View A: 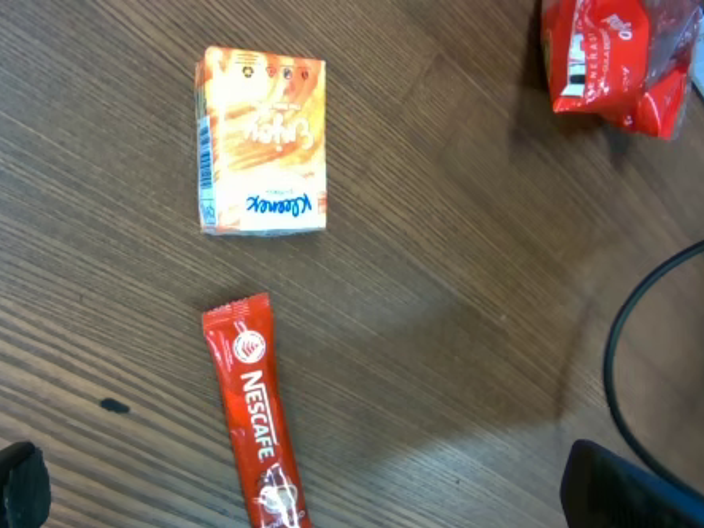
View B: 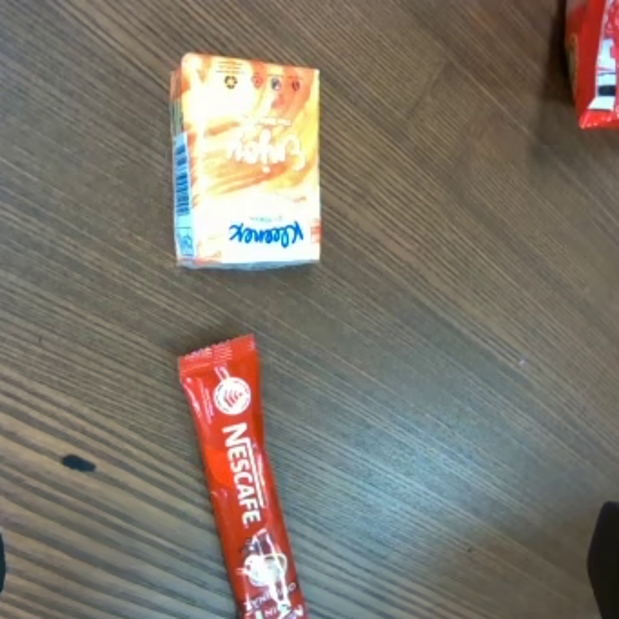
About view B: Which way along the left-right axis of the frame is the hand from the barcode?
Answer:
right
